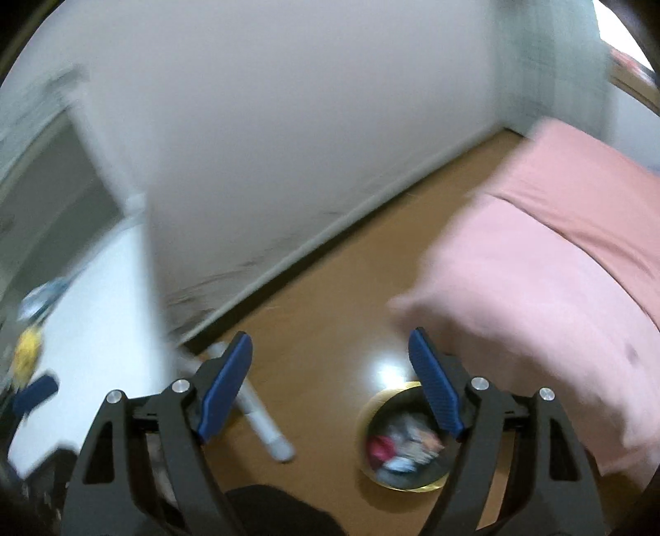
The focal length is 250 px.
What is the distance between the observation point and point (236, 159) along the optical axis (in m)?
0.639

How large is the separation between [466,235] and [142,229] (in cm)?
60.9

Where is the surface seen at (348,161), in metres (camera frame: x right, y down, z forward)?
(0.063, -0.412, 0.898)

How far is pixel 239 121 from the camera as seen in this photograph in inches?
22.79

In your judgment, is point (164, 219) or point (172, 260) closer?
point (164, 219)

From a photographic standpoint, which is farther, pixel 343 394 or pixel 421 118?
pixel 421 118

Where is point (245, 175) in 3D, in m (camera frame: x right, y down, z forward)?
(-0.254, -0.280, 0.682)

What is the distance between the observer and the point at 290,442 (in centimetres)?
62.0

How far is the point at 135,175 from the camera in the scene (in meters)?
0.465

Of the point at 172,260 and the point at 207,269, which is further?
the point at 207,269

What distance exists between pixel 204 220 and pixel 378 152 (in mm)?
731

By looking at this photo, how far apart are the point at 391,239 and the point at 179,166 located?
2.860 ft

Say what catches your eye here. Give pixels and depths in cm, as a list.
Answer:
- white table leg [264, 421]: 66.1 cm

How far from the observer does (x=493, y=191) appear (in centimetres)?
55.2

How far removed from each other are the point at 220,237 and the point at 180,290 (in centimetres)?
22.4

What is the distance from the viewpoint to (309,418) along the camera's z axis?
66.4 cm

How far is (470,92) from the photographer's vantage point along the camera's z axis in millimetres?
1148

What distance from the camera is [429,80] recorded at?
2.976 feet
